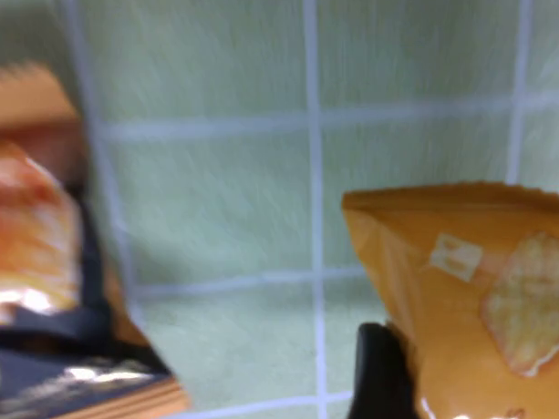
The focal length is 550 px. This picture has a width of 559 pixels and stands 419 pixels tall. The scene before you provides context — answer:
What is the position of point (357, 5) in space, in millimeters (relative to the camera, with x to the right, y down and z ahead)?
(17, -44, 122)

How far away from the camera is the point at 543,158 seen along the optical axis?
0.14 meters

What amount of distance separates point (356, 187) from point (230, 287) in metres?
0.04

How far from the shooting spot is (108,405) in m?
0.13

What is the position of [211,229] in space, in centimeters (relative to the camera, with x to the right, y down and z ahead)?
(-1.7, 0.5, 13.7)

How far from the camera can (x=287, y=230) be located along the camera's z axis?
141 millimetres

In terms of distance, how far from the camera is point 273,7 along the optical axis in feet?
0.39

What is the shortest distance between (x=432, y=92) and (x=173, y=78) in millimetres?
60

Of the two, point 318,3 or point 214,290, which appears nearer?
point 318,3

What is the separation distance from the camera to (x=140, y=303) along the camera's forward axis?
14.3cm

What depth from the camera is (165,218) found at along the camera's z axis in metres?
0.14

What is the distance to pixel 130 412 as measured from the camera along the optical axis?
0.419ft

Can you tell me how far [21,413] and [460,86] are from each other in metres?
0.13

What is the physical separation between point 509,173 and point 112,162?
9.9cm

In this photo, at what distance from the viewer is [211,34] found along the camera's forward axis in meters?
0.12

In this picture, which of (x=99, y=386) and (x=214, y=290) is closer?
(x=99, y=386)

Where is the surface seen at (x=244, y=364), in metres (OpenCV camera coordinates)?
(-0.010, 0.044, 0.154)

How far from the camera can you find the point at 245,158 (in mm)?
132

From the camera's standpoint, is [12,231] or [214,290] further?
[214,290]

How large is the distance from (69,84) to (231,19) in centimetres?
3.7

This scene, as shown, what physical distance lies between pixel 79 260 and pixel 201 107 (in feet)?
0.14
